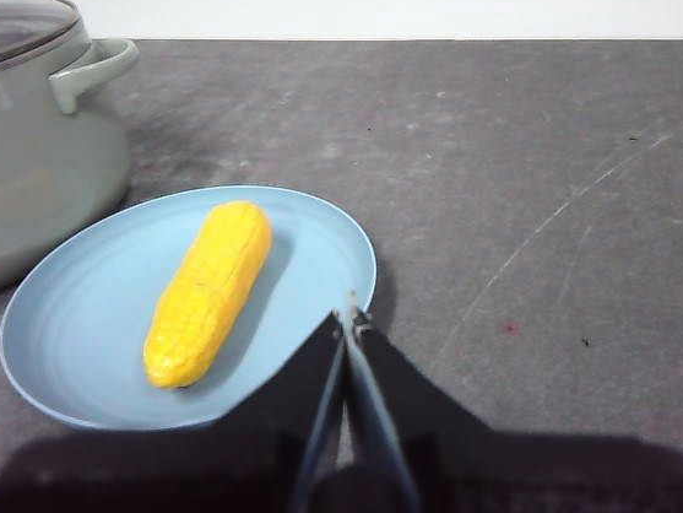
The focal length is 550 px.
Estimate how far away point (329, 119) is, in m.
0.543
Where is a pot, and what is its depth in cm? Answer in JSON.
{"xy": [38, 154], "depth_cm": 31.8}
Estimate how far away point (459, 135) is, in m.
0.491
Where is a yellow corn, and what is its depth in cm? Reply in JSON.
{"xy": [199, 304], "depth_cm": 27.0}
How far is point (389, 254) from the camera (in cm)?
35.5
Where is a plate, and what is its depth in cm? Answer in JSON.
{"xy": [76, 319], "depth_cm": 31.0}
